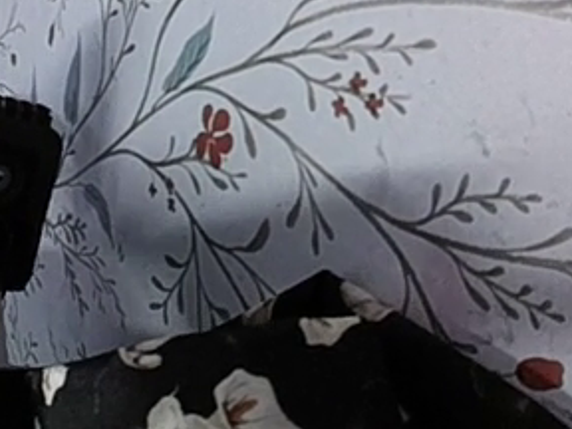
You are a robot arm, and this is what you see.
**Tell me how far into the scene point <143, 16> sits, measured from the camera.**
around 0.178m

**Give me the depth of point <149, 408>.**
around 0.090m

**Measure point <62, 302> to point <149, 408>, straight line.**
around 0.173m

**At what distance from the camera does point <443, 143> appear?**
around 0.106m

